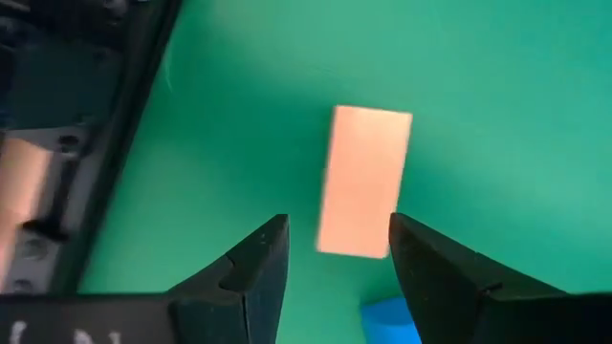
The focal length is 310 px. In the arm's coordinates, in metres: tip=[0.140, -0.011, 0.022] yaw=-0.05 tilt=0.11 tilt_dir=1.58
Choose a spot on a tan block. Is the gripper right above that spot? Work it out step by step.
Tan block: at (363, 182)
Going straight down, the gripper lands at: (334, 214)
Offset right in the picture ≈ 0.011 m
Offset up in the picture ≈ 0.014 m
Picture right, in the arm's axes = (cos(yaw), sin(yaw)) = (cos(-0.05), sin(-0.05)) = (0.999, -0.050)
Picture up, in the arm's axes = (-sin(yaw), cos(yaw)) = (0.050, 0.999)
Move = offset right × picture right + offset up × picture up = 0.011 × (0.999, -0.050) + 0.014 × (0.050, 0.999) = (0.012, 0.013) m
Goal = tip + move = (0.140, -0.011) + (0.012, 0.013) = (0.152, 0.002) m
Distance to move = √(0.012² + 0.013²) = 0.018 m
Lined up (within 0.02 m)? 0.018 < 0.02, so yes
